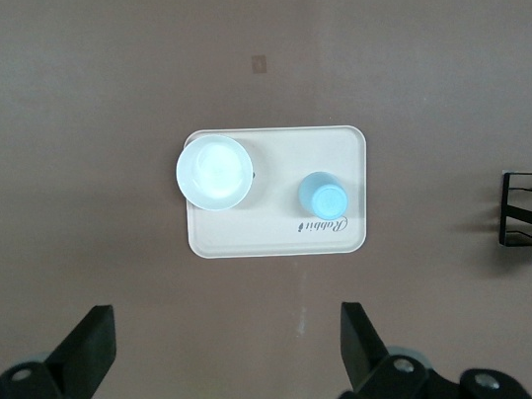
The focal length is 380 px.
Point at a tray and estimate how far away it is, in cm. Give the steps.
Pixel: (268, 223)
Endpoints: (274, 128), (278, 255)
Apparent size = sqrt((278 - 274)^2 + (255 - 128)^2) = 127 px
True size: about 21.9 cm
Distance = focal length * true size / apparent size = 380 * 21.9 / 127 = 65.5 cm
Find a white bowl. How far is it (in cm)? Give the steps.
Pixel: (214, 167)
Endpoints: (177, 172), (252, 172)
Apparent size = 252 - 177 = 75 px
True size: about 11.8 cm
Distance = focal length * true size / apparent size = 380 * 11.8 / 75 = 59.8 cm
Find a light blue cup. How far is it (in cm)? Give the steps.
Pixel: (322, 194)
Endpoints: (309, 211), (338, 182)
Apparent size = sqrt((338 - 309)^2 + (211 - 182)^2) = 41 px
True size: about 6.3 cm
Distance = focal length * true size / apparent size = 380 * 6.3 / 41 = 58.4 cm
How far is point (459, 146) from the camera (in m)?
0.66
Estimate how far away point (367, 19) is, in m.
0.63
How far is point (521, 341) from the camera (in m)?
0.69
